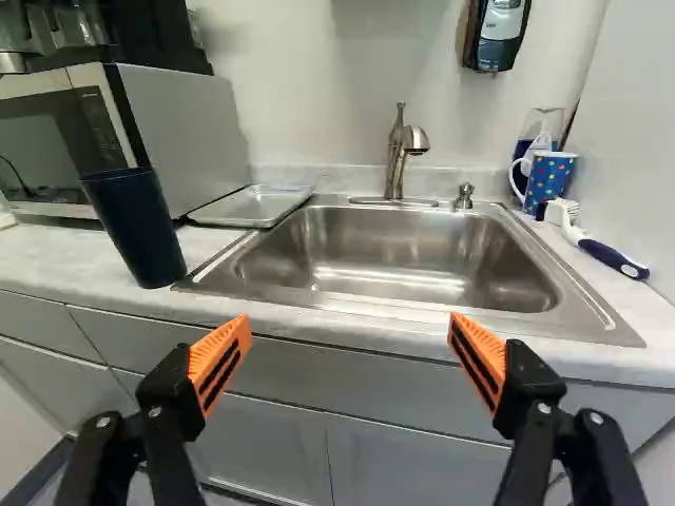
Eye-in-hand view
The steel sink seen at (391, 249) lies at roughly 74.6 cm from the camera.
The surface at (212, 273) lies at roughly 43.0 cm from the camera.
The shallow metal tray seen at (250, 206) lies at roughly 73.4 cm from the camera.
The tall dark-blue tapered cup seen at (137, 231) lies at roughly 34.9 cm from the camera.
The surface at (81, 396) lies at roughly 56.6 cm from the camera.
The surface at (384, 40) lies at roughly 64.4 cm from the camera.
